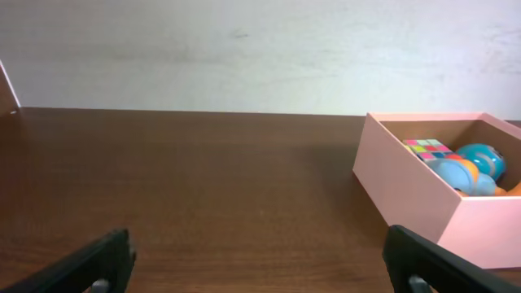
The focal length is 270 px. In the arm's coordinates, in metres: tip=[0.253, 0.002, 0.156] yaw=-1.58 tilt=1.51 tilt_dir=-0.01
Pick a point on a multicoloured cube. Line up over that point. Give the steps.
Multicoloured cube: at (429, 149)
Where the gripper would land: below the image
Offset right in the image: about 0.247 m
Offset up in the image: about 0.260 m
Image right, in the arm's axes = (cos(yaw), sin(yaw)) = (cos(-1.58), sin(-1.58)) = (-0.009, -1.000)
Image up, in the arm's axes = (-sin(yaw), cos(yaw)) = (1.000, -0.009)
Move = offset right * image right + offset up * image up = 0.247 * (-0.009, -1.000) + 0.260 * (1.000, -0.009) = (0.258, -0.249) m
Target = tip + move = (0.253, 0.002) + (0.258, -0.249) = (0.511, -0.247) m
Length of the move = sqrt(0.258^2 + (-0.249)^2) = 0.359 m
Already lined up (within 0.02 m)? 0.359 >= 0.02, so no
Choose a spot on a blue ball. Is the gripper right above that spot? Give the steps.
Blue ball: at (478, 153)
Where the gripper would land: below the image
Offset right in the image: about 0.296 m
Offset up in the image: about 0.236 m
Image right, in the arm's axes = (cos(yaw), sin(yaw)) = (cos(-1.58), sin(-1.58)) = (-0.009, -1.000)
Image up, in the arm's axes = (-sin(yaw), cos(yaw)) = (1.000, -0.009)
Move = offset right * image right + offset up * image up = 0.296 * (-0.009, -1.000) + 0.236 * (1.000, -0.009) = (0.233, -0.298) m
Target = tip + move = (0.253, 0.002) + (0.233, -0.298) = (0.486, -0.296) m
Length of the move = sqrt(0.233^2 + (-0.298)^2) = 0.378 m
Lined up (within 0.02 m)? 0.378 >= 0.02, so no
